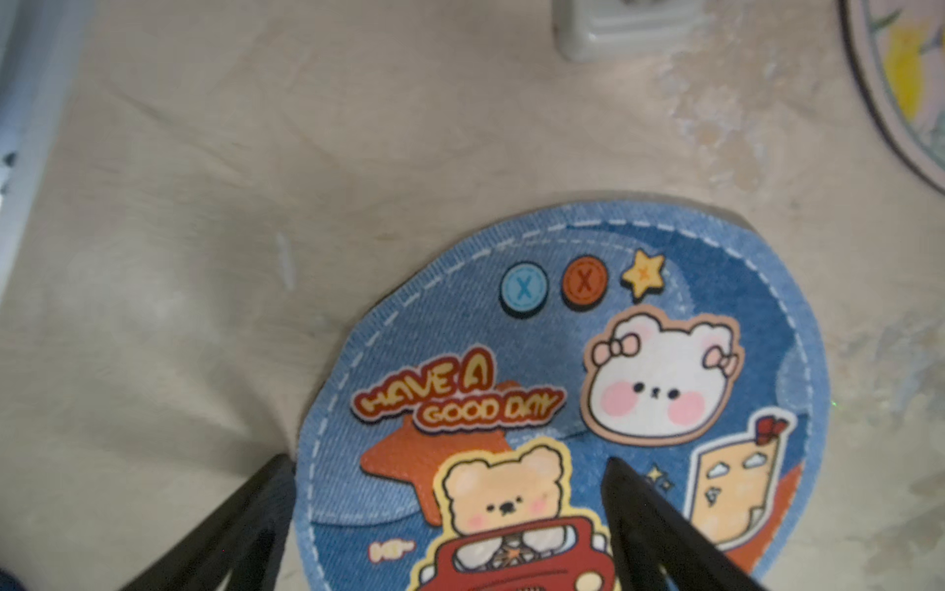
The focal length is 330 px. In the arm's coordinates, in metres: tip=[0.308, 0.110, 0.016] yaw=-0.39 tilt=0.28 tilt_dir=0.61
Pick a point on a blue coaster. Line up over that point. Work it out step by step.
Blue coaster: pixel (563, 388)
Where the gripper would land: (463, 475)
Gap right in the image ≈ 0.027 m
Gap up in the image ≈ 0.025 m
Image right, in the arm's axes = (cos(yaw), sin(yaw)) = (cos(-0.39), sin(-0.39)) = (0.925, -0.380)
Image up, in the arm's axes = (-sin(yaw), cos(yaw)) = (0.380, 0.925)
Move = gap right × image right + gap up × image up = 0.027 × (0.925, -0.380) + 0.025 × (0.380, 0.925) = (0.034, 0.013) m
Target = tip + move = (0.308, 0.110) + (0.034, 0.013) = (0.342, 0.123) m
Distance to move = √(0.034² + 0.013²) = 0.036 m
Lined up to begin with (within 0.02 m)? 0.036 ≥ 0.02, so no
